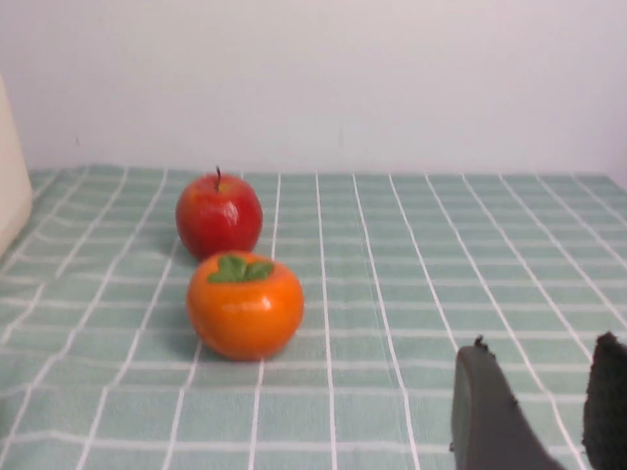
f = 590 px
- what is distance of the spot at pixel (558, 386) to the camera
A: 75.0 cm
B: 40.3 cm
- B
- How much distance separates the camera from the spot at pixel (307, 343)?
A: 44.6 cm
B: 24.1 cm
- A
- Tell me the distance between the spot at pixel (165, 170) and the spot at pixel (277, 117).
A: 167.4 cm
B: 78.2 cm
C: 36.5 cm
D: 17.1 cm
- D
- Depth estimate for the spot at pixel (165, 170), please.
A: 10.5 cm
B: 20.7 cm
C: 80.8 cm
D: 40.9 cm
- C
- How far is the spot at pixel (346, 25) from me, looking through this camera?
A: 35.0 cm
B: 72.6 cm
- B
- Measure how far the spot at pixel (558, 386) and the spot at pixel (388, 373) are from each other.
A: 5.9 cm
B: 11.4 cm
C: 3.0 cm
D: 1.6 cm
- B
